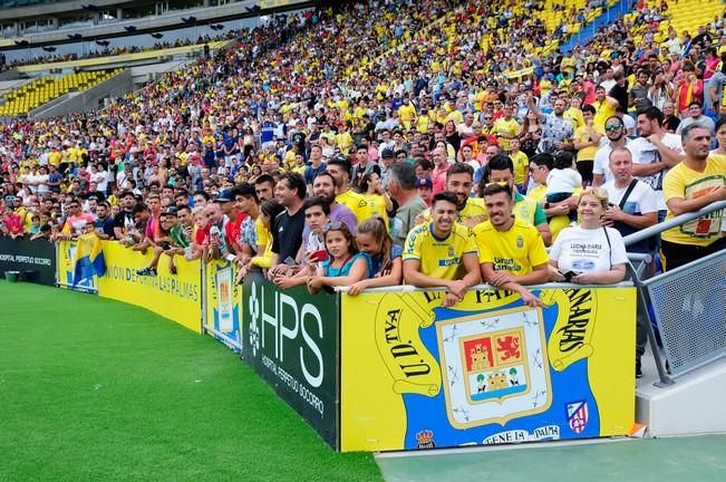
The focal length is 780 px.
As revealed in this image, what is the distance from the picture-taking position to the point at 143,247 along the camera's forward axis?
12320 mm

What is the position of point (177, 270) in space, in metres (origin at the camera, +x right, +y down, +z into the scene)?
(-2.64, 0.42, 11.05)

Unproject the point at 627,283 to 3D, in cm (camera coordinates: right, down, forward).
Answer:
(183, 30, 537)

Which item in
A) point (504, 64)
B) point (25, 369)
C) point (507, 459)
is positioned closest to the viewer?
point (507, 459)

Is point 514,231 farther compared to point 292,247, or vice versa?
point 292,247

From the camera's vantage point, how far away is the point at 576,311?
5.29 meters

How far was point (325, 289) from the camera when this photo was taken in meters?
5.17

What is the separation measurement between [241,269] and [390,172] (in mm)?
1989

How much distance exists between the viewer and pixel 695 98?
1100 centimetres

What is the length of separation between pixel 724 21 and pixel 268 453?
14.9 meters

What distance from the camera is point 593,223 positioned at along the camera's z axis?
5488 millimetres

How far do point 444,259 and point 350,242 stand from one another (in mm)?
764

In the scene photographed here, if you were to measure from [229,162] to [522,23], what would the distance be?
10.8m

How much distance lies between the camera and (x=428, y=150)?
1435cm

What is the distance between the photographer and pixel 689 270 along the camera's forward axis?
17.8 ft

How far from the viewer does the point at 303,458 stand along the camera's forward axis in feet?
15.9

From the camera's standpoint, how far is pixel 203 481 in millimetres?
4449

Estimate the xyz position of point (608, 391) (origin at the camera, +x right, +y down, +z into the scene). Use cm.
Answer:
(169, 103, 534)

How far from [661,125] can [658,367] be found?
12.5 feet

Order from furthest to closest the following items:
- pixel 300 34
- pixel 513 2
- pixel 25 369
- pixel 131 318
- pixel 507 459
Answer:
pixel 300 34, pixel 513 2, pixel 131 318, pixel 25 369, pixel 507 459

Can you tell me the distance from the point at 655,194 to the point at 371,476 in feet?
11.7

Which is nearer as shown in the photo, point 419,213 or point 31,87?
point 419,213

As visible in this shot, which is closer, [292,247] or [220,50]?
[292,247]
